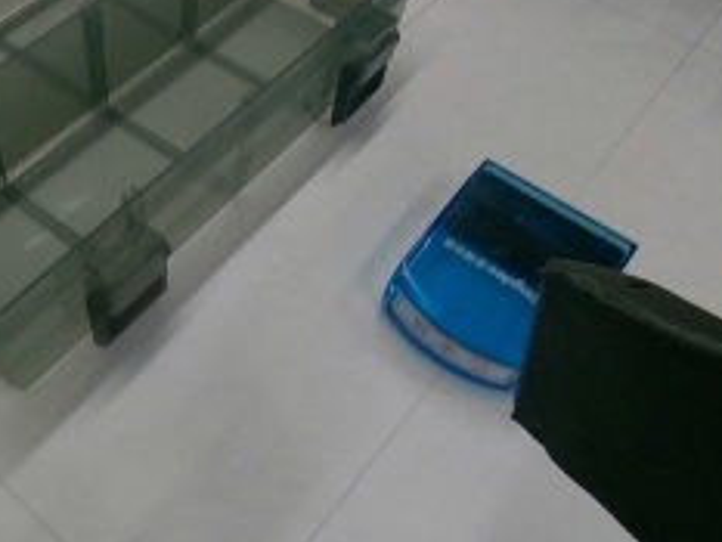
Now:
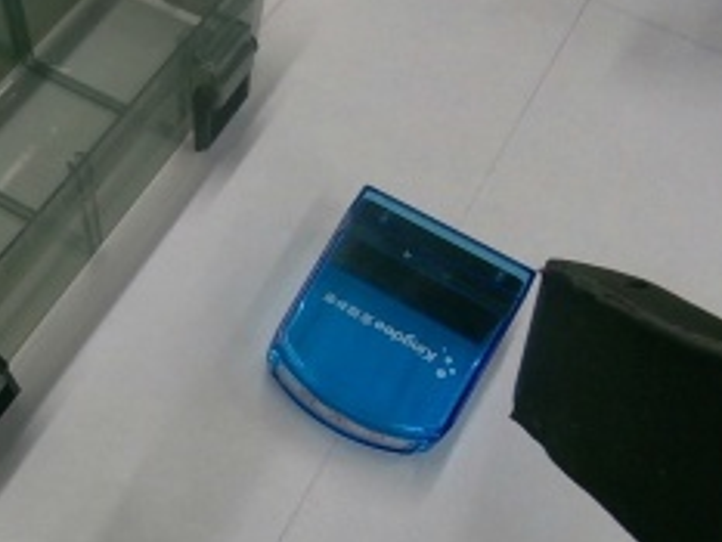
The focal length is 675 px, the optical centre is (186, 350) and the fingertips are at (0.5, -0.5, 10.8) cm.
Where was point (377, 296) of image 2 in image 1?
[491, 247]
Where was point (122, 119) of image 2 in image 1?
[270, 88]
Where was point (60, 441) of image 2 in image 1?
[196, 339]
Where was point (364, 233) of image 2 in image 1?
[482, 197]
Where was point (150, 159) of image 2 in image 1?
[290, 127]
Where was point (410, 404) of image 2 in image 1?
[516, 340]
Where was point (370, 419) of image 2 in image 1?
[479, 347]
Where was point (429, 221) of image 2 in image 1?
[542, 195]
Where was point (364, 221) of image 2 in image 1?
[482, 187]
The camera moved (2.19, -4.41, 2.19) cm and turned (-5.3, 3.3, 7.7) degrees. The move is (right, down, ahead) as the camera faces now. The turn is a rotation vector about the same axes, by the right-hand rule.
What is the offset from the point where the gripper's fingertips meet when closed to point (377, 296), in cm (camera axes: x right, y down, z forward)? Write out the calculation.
Match in image 1: (491, 247)
Lens distortion: small
Corrected for the turn = (491, 247) rotated by (5.3, -3.3, -7.7) degrees = (431, 148)
Disparity in y = 148 - 296 = -148 px
Pixels from centre = 148 - 350 = -202 px
Depth = (focal length * move down - pixels from centre * move ahead) / disparity = (675 * (-4.41) - (-202) * 2.19) / (-148) = (-2976.75 - (-442.38)) / (-148) = -2534.37 / (-148) = 17.1 cm
Right of the camera = (x - centre x) * depth / focal length = (377 - 186) * 17.1 / 675 = 4.8 cm
Down from the camera = (y - centre y) * depth / focal length = (296 - 350) * 17.1 / 675 = -1.4 cm
From the fingertips = (right, down, depth) - fingertips = (4.8, -1.4, 17.1) - (0.5, -0.5, 10.8) = (4.3, -0.9, 6.3) cm
Between the fingers? no
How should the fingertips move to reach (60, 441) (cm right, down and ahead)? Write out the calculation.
Match in image 1: (196, 339)
Lens distortion: small
Corrected for the turn = (196, 339) rotated by (5.3, -3.3, -7.7) degrees = (151, 278)
Disparity in y = 278 - 441 = -163 px
Pixels from centre = 278 - 350 = -72 px
Depth = (focal length * move down - pixels from centre * move ahead) / disparity = (675 * (-4.41) - (-72) * 2.19) / (-163) = (-2976.75 - (-157.68)) / (-163) = -2819.07 / (-163) = 17.3 cm
Right of the camera = (x - centre x) * depth / focal length = (60 - 186) * 17.3 / 675 = -3.2 cm
Down from the camera = (y - centre y) * depth / focal length = (441 - 350) * 17.3 / 675 = 2.3 cm
From the fingertips = (right, down, depth) - fingertips = (-3.2, 2.3, 17.3) - (0.5, -0.5, 10.8) = (-3.7, 2.8, 6.5) cm
Between the fingers? no
